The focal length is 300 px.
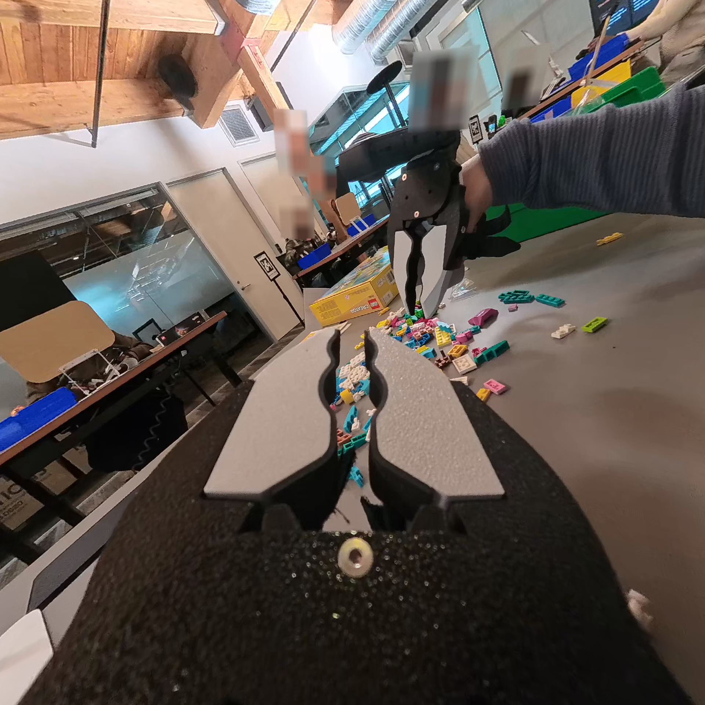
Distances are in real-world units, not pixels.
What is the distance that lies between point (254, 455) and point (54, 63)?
4728mm

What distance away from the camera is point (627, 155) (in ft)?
0.796

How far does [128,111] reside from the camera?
333.1cm

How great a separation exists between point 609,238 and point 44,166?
14.719 feet

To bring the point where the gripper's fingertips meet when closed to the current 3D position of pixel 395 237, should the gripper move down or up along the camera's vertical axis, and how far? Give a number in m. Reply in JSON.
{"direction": "up", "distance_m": 0.119}

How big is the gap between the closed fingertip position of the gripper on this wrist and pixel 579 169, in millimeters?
283

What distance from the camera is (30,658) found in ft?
0.800

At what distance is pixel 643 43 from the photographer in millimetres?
1897

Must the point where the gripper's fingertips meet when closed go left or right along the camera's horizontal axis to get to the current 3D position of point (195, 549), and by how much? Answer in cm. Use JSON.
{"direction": "left", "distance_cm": 2.9}

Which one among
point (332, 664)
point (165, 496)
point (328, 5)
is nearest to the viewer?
point (332, 664)

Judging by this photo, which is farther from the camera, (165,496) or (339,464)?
(339,464)

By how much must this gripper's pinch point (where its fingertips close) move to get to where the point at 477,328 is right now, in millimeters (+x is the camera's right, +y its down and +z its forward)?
(136, -17, 176)

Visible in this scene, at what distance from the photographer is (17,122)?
8.959ft

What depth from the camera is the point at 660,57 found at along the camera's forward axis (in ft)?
7.524

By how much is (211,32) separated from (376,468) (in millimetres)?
4471

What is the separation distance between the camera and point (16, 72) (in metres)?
2.650

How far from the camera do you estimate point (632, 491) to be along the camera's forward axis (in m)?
0.135

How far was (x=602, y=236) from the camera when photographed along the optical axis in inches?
14.01

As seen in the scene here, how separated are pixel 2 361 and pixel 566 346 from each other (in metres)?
4.132

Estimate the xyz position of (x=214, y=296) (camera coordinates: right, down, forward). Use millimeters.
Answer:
(-1836, -748, 3927)

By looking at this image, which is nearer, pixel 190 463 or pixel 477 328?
pixel 190 463

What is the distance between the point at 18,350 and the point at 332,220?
3.255 metres

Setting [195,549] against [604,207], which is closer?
[195,549]

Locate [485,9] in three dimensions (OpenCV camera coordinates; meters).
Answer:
(2.216, -5.728, 4.938)

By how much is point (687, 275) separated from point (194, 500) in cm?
35.0

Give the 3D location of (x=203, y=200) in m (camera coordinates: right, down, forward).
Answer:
(-1.986, -2.030, 3.946)

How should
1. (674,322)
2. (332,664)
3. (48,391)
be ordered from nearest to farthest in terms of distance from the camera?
(332,664)
(674,322)
(48,391)
